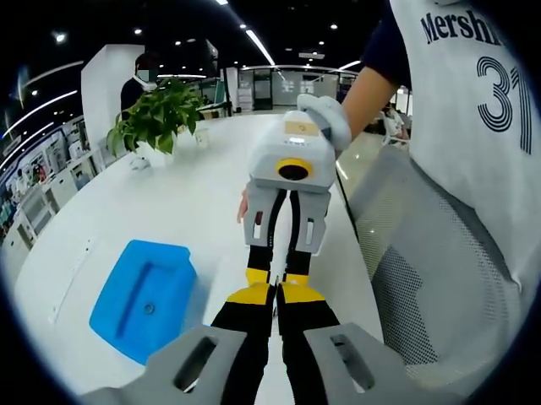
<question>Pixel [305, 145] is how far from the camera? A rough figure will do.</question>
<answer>Approx. 0.12 m.</answer>
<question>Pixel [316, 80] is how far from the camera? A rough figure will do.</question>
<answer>Approx. 5.00 m.</answer>
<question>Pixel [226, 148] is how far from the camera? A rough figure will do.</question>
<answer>Approx. 0.72 m.</answer>
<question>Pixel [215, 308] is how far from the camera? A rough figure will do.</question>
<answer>Approx. 0.20 m.</answer>
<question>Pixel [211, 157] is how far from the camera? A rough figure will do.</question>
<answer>Approx. 0.65 m.</answer>
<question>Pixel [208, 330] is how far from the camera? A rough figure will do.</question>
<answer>Approx. 0.05 m.</answer>
